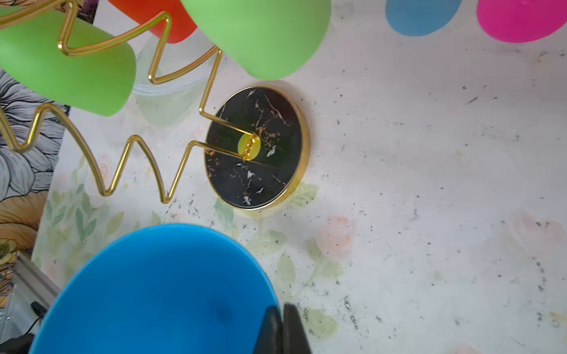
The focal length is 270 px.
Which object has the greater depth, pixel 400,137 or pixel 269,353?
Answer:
pixel 400,137
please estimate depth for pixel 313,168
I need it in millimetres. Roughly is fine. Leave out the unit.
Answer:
334
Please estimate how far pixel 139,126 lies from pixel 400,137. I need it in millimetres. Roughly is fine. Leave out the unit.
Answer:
443
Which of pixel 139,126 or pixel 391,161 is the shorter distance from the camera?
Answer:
pixel 391,161
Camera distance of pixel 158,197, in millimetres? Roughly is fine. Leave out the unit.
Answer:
453
